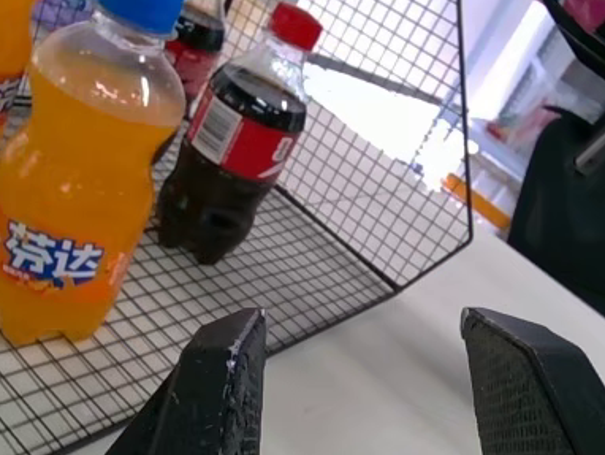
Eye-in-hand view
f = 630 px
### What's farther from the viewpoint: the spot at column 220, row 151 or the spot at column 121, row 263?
My answer is the spot at column 220, row 151.

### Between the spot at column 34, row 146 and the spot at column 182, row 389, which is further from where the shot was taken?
That's the spot at column 34, row 146.

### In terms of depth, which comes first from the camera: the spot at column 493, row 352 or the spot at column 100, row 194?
Should be the spot at column 493, row 352.

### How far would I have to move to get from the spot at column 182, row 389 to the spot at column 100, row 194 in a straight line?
I get 178mm.

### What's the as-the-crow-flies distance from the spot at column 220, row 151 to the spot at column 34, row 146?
Somewhere around 126mm.

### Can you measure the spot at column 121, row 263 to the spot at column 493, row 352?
201mm or so.

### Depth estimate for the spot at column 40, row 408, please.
Close to 241mm.

